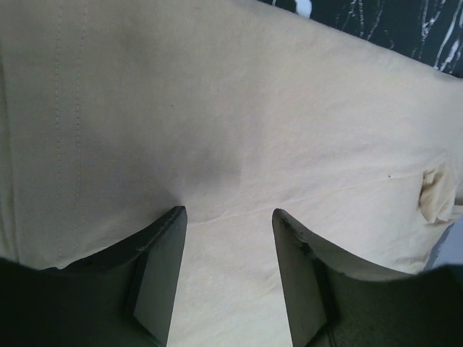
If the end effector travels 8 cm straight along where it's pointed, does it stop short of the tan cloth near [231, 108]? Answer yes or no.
No
